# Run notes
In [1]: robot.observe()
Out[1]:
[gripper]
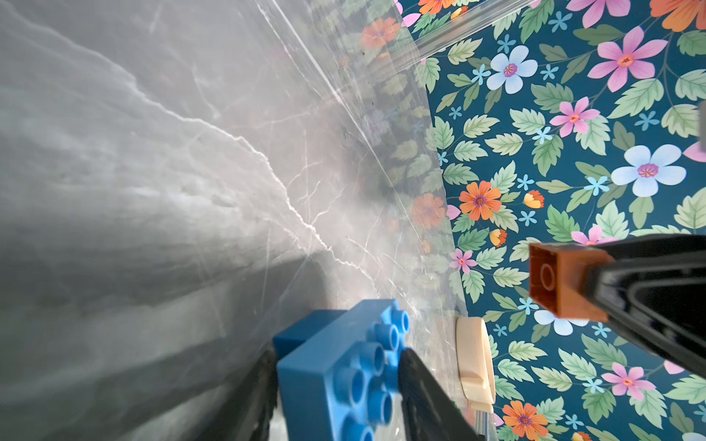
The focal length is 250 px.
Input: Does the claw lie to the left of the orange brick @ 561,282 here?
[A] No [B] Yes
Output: B
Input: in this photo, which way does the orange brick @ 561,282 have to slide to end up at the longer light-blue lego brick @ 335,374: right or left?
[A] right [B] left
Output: B
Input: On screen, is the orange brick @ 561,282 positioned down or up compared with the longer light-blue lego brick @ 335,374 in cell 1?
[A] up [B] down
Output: A
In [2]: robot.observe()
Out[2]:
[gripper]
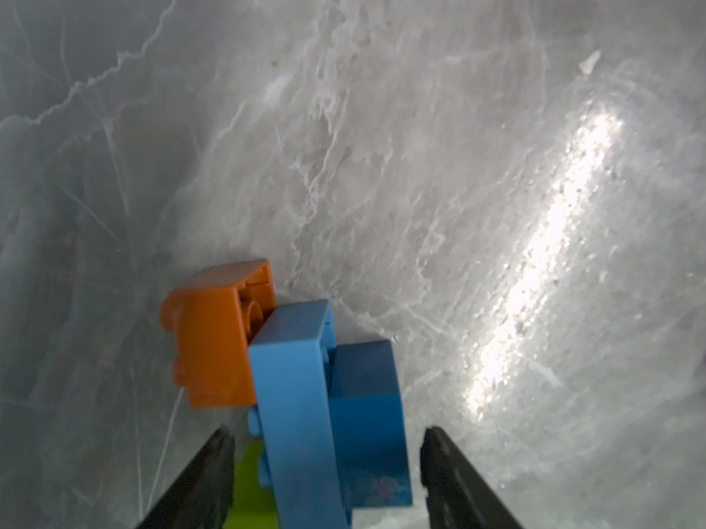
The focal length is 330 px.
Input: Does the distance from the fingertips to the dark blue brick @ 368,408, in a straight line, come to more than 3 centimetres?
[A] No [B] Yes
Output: A
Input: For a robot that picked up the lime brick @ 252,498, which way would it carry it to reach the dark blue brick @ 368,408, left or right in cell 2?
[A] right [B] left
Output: A
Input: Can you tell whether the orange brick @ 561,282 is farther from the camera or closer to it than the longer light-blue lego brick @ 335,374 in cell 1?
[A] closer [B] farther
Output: B
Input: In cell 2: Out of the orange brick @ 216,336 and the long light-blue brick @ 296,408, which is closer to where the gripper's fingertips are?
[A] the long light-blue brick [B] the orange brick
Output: A
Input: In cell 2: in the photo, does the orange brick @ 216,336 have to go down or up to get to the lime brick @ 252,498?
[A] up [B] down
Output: B
